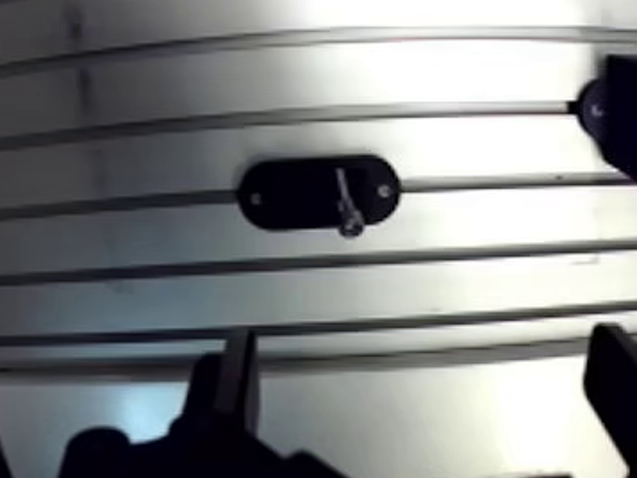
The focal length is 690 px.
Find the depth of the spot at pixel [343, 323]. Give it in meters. I'd say 0.485m.
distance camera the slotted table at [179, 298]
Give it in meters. 0.472m, roughly.
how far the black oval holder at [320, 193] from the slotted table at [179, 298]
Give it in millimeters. roughly 128mm
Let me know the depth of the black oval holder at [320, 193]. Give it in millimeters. Close to 431mm.
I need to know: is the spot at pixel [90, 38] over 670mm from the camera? nope
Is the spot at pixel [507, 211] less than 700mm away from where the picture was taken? yep
